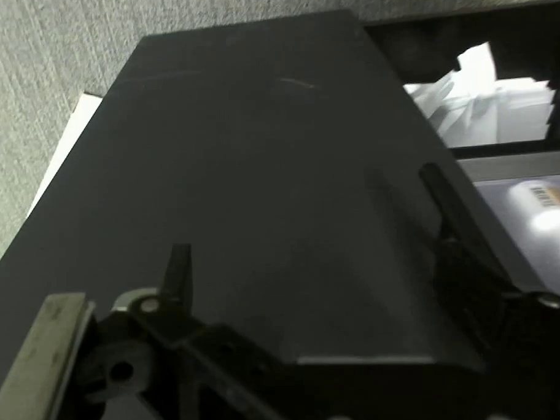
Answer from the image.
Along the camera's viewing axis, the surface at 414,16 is 74.0 cm out.
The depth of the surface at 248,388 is 7.9 cm.
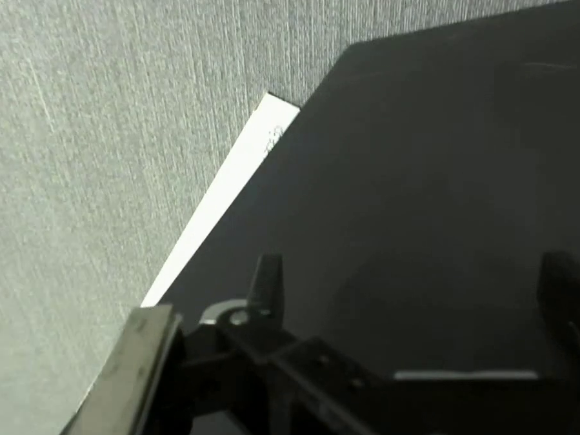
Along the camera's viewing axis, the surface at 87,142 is 105.7 cm out.
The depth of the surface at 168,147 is 100.4 cm.
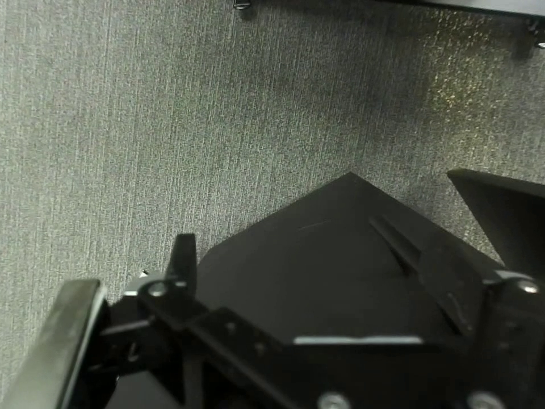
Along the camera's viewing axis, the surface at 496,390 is 7.4 cm out.
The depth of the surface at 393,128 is 87.6 cm.
